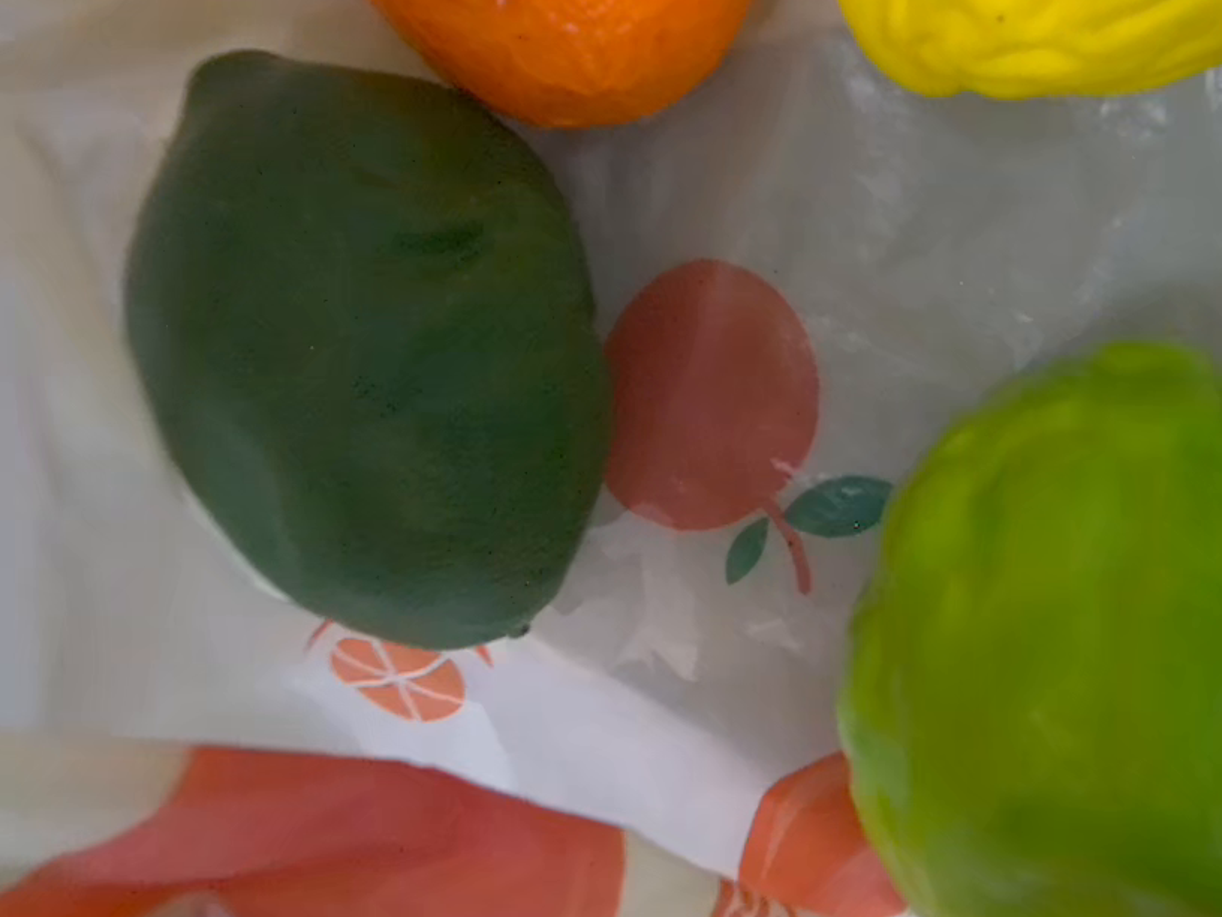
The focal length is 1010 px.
- Would the green fruit near (x=357, y=288) be on the right or left hand side of a person facing the camera head-on?
- right
- If the image were rotated a full 360 degrees, which side would the green fruit near (x=357, y=288) be on, right or left?
- left
